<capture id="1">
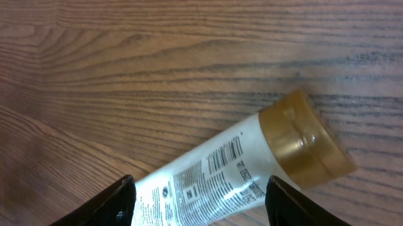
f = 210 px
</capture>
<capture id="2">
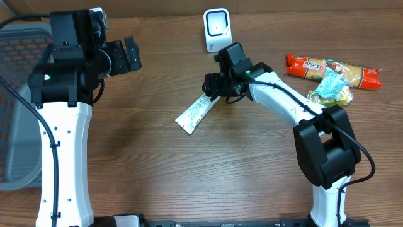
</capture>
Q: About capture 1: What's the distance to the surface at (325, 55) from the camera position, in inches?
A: 5.1 inches
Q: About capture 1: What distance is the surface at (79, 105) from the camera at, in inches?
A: 9.2 inches
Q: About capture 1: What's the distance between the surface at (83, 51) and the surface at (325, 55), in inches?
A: 9.3 inches
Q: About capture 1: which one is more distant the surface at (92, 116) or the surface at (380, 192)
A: the surface at (92, 116)
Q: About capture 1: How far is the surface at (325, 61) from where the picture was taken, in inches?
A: 5.1 inches
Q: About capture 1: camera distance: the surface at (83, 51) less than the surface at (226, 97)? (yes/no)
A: no
